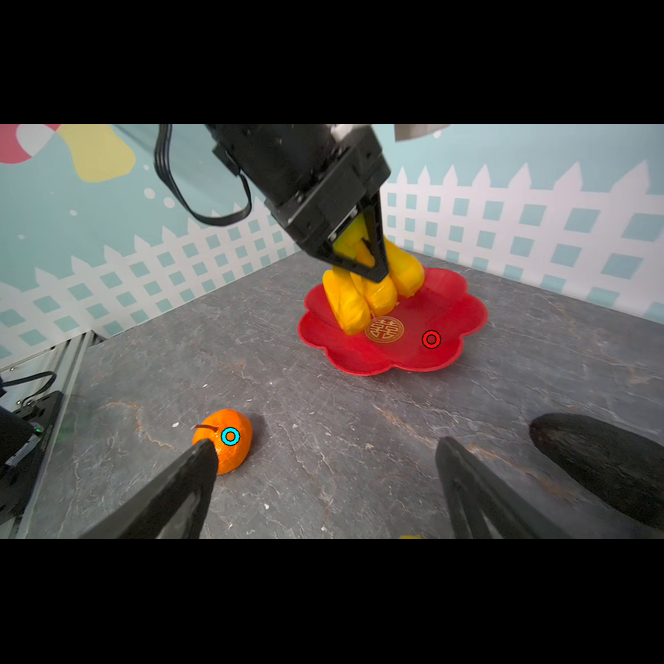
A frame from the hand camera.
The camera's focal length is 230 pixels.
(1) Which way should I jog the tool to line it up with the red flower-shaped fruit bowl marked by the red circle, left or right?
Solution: Right.
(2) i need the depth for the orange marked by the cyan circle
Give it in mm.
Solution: About 240 mm.
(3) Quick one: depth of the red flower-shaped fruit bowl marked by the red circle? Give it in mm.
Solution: About 329 mm.
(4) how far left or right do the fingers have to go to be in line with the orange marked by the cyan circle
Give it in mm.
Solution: Left by 97 mm.
